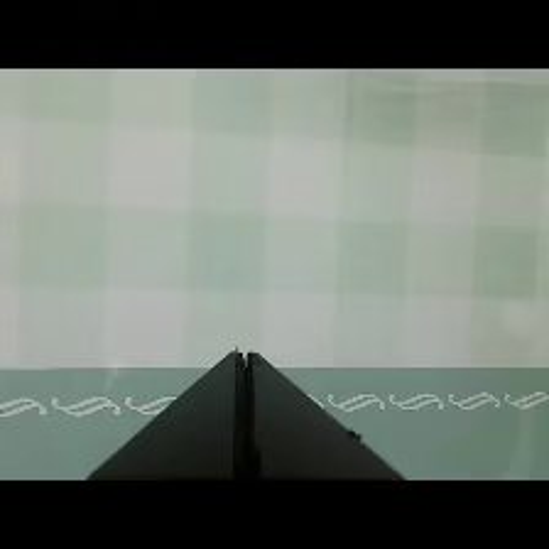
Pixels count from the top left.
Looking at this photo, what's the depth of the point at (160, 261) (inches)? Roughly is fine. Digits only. 11
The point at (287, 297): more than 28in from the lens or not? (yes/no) no
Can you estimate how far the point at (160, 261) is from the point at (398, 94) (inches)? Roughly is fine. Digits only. 6
